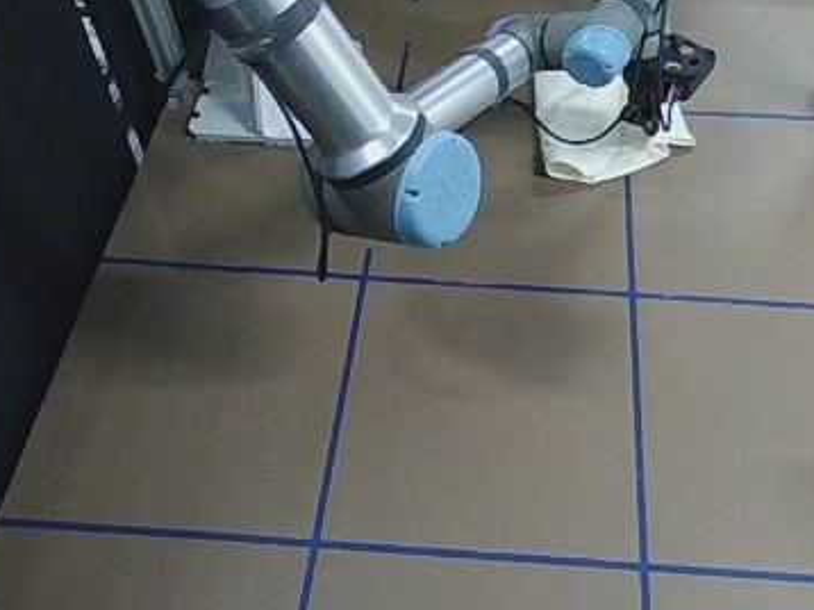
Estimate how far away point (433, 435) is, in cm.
110.3
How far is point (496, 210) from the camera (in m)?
1.328
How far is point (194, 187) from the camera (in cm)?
135.6
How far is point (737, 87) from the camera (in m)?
1.500
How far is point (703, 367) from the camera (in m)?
1.164
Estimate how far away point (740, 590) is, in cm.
98.7
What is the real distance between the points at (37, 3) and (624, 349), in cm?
91.7
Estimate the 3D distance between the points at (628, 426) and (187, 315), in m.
0.643
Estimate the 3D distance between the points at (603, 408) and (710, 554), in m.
0.226
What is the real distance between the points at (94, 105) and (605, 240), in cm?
82.0
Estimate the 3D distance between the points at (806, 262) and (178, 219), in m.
0.967
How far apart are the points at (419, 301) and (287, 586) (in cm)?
43.4
